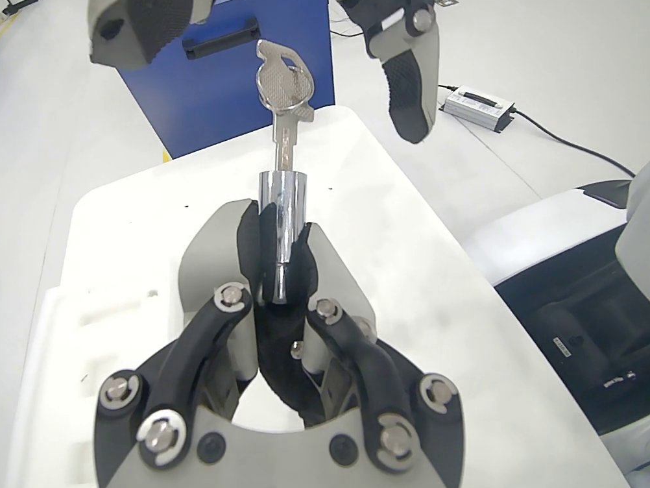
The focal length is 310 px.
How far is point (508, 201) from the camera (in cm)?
111.0
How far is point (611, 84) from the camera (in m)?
1.346
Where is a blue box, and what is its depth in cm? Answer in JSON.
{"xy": [204, 102], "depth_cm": 64.0}
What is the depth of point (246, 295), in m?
0.092
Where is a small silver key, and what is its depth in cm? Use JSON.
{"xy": [285, 87], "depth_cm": 12.7}
